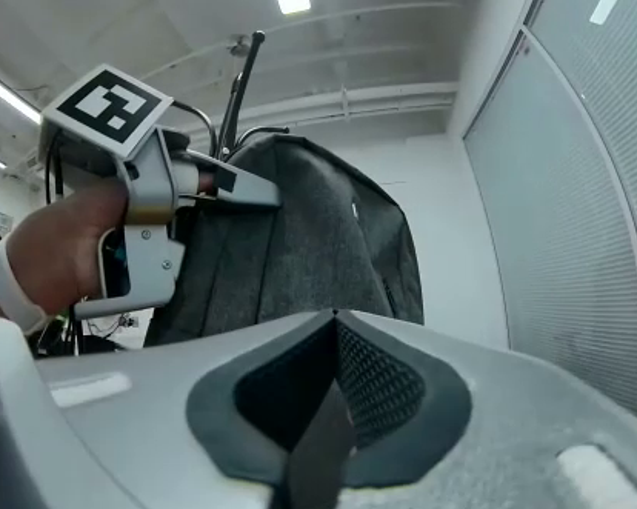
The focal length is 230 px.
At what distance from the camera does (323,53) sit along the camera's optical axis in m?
1.667

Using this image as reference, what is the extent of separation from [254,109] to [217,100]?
0.735 meters

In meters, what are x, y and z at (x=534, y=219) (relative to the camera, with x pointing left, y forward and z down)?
(-1.172, 0.965, -0.134)

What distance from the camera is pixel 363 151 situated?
2.010m

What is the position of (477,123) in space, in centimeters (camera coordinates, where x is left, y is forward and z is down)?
(-116.8, 128.8, -90.7)

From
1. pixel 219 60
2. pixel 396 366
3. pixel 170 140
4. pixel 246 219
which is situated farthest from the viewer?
pixel 219 60

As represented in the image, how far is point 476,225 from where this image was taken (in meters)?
1.582

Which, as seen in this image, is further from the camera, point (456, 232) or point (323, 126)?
point (323, 126)

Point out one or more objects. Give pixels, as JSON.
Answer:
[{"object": "backpack", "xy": [303, 226]}]

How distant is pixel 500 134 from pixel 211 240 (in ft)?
5.488

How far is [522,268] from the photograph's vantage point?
114.5cm

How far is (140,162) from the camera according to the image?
4.55 inches

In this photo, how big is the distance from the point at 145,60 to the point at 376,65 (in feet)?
8.440

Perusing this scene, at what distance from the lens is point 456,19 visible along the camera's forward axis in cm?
98.7

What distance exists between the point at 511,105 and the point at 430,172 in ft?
3.042

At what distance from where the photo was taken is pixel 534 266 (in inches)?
40.32

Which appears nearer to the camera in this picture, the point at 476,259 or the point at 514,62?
the point at 514,62

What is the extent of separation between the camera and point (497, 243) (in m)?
1.391
